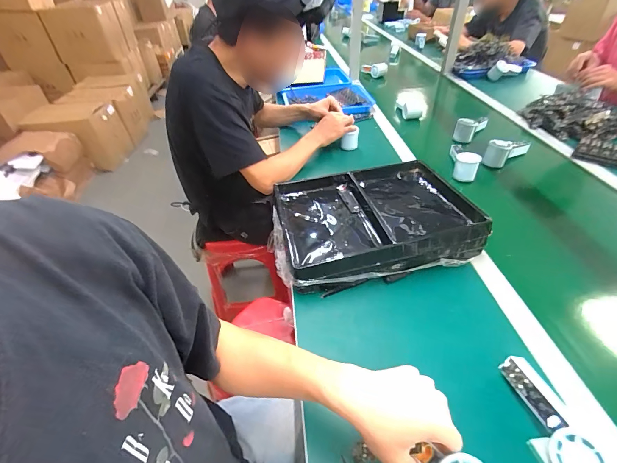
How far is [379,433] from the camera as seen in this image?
0.310 m

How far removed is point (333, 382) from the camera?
34.4 centimetres

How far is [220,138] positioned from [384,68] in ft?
3.611

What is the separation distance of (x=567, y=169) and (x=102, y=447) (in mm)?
1108

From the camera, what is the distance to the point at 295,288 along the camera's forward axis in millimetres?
557

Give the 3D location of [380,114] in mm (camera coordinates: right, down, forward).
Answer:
(265, -430, 1157)

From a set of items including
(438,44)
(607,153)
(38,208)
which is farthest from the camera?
(438,44)

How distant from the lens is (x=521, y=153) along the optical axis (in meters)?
0.898

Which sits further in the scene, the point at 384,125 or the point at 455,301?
the point at 384,125

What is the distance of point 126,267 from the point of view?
258mm

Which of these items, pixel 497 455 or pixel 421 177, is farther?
pixel 421 177

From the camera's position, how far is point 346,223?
2.113 ft

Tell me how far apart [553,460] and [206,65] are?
0.888 m

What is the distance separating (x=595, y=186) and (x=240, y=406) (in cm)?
97.7

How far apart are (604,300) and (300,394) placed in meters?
0.795

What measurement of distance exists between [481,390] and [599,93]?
1266 millimetres

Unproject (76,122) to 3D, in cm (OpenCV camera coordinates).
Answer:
(-166.6, -77.9, 225.3)

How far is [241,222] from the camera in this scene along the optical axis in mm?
1098

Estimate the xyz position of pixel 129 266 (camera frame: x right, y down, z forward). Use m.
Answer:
(-0.148, 0.029, 0.261)

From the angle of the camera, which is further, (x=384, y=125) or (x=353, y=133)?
(x=384, y=125)

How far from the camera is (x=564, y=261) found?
79.3 centimetres

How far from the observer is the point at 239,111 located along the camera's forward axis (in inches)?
29.73

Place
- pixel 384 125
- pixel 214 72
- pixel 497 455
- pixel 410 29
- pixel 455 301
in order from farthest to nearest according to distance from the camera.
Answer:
pixel 410 29, pixel 384 125, pixel 214 72, pixel 455 301, pixel 497 455
